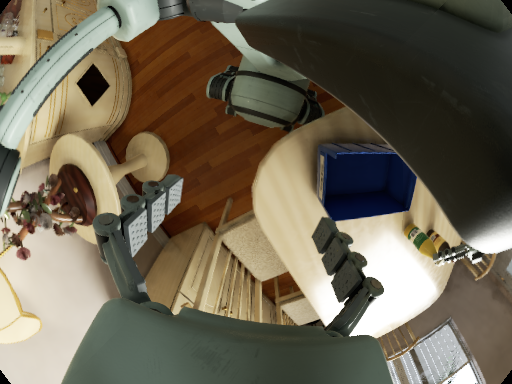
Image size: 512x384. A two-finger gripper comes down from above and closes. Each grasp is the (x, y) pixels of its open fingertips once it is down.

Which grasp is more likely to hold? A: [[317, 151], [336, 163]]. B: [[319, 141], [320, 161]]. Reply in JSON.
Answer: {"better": "A", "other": "misses"}

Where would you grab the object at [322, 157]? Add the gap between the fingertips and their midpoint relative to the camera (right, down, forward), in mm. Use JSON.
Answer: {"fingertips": [[313, 159], [329, 162]], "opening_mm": 42, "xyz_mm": [151, -72, 409]}

